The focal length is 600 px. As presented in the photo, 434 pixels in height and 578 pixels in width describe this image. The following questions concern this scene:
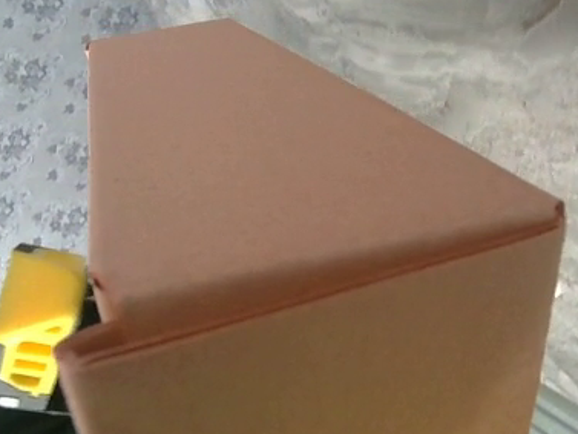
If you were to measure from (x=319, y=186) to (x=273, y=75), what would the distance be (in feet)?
0.153

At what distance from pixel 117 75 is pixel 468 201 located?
0.077 m

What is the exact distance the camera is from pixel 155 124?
0.083 meters

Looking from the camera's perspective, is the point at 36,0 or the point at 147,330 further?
the point at 36,0

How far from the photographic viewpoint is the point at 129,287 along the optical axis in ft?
0.150

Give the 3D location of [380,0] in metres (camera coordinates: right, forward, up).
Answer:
(0.035, 0.228, 0.081)

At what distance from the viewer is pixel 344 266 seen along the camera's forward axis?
1.87 inches

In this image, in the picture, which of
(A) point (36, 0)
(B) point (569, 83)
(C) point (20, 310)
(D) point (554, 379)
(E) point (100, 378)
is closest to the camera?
(E) point (100, 378)

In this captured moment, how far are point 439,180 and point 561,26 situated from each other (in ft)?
0.387

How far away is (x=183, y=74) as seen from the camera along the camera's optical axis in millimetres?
109

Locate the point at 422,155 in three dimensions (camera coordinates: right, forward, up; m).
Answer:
(0.015, 0.066, 0.007)

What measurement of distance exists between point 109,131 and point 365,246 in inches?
1.82

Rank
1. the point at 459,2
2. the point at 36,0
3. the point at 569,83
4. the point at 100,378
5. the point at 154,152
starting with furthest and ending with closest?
1. the point at 36,0
2. the point at 459,2
3. the point at 569,83
4. the point at 154,152
5. the point at 100,378

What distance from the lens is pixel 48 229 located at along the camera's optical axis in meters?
0.775

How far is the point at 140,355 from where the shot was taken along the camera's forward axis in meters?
0.044

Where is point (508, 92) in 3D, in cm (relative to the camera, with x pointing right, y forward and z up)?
(7.1, 19.0, 4.0)

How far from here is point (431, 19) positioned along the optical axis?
205 mm

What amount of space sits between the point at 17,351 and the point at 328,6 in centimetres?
19.1

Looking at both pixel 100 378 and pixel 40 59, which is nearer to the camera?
pixel 100 378

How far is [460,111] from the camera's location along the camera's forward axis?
22.4 centimetres

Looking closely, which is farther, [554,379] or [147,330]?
[554,379]

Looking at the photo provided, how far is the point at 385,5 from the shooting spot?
22.8 cm

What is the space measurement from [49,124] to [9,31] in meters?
0.114
